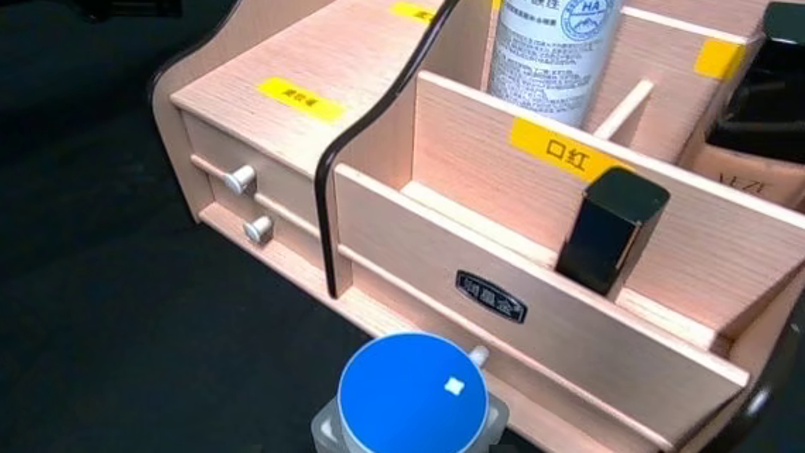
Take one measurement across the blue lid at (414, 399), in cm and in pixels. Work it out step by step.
Actual size ≈ 5.2 cm
Edges: (339, 399), (486, 399)
Apparent size = 486 − 339 = 147 px
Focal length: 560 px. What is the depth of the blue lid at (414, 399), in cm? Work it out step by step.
Distance = focal length × actual size ÷ apparent size = 560 × 5.2 ÷ 147 = 19.8 cm
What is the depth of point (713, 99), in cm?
20.5
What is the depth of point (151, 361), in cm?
27.7
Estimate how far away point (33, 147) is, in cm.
39.6
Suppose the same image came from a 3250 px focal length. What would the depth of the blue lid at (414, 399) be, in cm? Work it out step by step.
Distance = focal length × actual size ÷ apparent size = 3250 × 5.2 ÷ 147 = 115.0 cm
